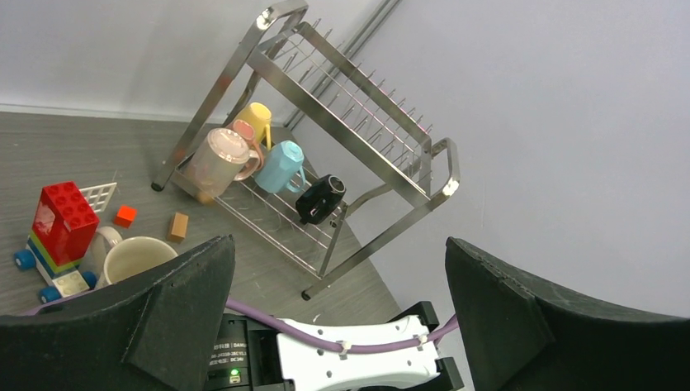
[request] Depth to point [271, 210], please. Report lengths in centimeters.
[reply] 87.0 centimeters
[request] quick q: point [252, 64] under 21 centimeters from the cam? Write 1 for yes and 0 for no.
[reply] 0
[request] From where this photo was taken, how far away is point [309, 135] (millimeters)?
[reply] 1139 millimeters
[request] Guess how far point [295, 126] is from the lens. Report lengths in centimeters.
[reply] 117.2 centimeters
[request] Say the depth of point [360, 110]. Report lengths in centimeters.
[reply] 102.4 centimeters
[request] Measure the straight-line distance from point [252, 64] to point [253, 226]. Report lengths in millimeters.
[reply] 368 millimeters
